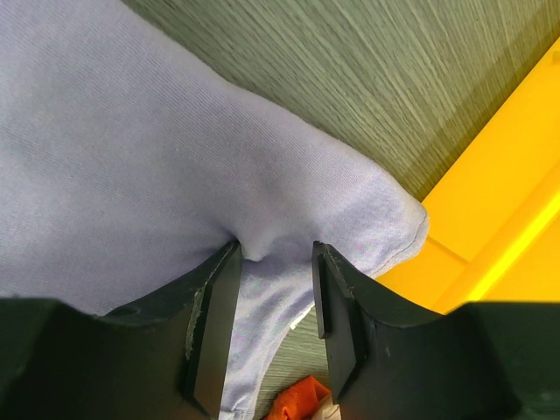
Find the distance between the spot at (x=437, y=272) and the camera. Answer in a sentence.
The depth is 178 mm.
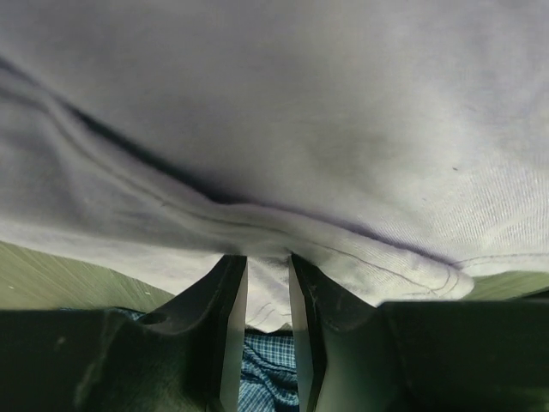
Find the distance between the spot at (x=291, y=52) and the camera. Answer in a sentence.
The depth is 80 mm.
